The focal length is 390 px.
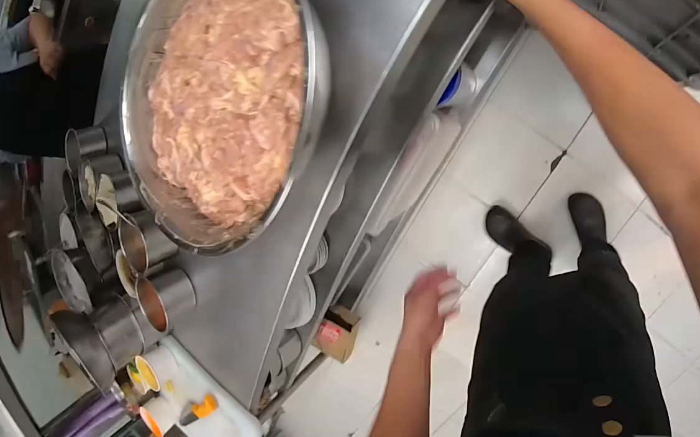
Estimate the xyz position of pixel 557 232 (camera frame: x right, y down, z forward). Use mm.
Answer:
(665, 37, 1117)

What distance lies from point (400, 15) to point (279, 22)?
13.8 centimetres

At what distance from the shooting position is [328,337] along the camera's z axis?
1277 millimetres

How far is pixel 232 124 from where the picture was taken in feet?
1.41

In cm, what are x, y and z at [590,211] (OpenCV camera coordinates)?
(67.7, -3.2, 94.4)

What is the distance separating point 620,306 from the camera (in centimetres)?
52.2

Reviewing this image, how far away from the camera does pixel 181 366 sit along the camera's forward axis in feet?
2.61

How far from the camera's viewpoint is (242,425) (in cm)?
76.2

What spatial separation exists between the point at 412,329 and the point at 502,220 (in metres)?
0.71

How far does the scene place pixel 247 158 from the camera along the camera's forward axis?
42.6 cm

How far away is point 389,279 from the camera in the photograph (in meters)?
1.49

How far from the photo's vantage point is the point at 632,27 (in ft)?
1.38

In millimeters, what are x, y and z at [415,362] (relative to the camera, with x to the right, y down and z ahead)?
(82, 192, 482)

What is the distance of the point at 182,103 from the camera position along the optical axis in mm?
458
